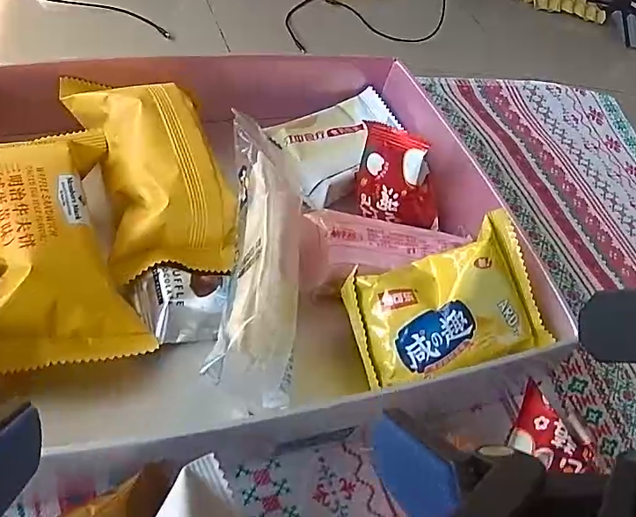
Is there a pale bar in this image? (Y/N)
Y

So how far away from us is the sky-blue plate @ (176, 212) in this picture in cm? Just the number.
Can't see any sky-blue plate

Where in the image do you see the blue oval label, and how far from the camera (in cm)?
(444, 314), 25.2 cm

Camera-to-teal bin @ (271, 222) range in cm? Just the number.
Not in frame

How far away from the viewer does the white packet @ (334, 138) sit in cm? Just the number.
34.9

